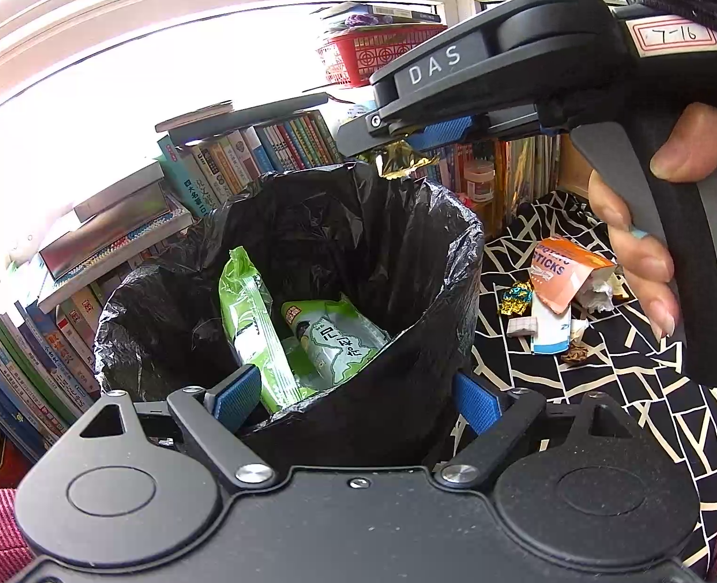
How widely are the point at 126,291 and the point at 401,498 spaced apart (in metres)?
0.256

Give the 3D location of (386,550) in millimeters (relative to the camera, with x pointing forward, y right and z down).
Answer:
(42, 4, 39)

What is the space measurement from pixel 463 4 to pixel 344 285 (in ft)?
2.469

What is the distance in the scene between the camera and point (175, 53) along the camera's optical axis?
0.379m

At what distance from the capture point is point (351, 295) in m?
0.385

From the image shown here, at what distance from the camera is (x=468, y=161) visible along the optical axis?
592 mm

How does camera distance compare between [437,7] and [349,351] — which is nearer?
[349,351]

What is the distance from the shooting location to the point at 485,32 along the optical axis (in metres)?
0.073

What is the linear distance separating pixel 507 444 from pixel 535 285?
46.0 cm

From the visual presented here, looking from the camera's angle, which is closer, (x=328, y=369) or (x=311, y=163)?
(x=328, y=369)

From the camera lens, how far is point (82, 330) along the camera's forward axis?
0.970 feet

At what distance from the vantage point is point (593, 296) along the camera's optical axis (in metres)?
0.427

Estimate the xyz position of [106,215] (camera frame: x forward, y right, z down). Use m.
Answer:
(0.287, -0.259, -0.077)

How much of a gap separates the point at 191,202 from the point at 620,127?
384 mm

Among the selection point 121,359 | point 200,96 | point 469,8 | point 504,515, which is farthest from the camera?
point 469,8

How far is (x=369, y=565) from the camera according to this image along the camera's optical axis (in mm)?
40

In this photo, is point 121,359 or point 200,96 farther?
point 200,96

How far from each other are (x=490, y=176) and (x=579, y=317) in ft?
0.951

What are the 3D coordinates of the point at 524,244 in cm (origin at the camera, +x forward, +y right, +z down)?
(60.1, 31.0, -8.8)

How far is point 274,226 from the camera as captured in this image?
34.5 cm

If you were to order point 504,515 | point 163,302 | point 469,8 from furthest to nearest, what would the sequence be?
point 469,8, point 163,302, point 504,515

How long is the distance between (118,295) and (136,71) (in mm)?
380

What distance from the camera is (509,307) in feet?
1.565
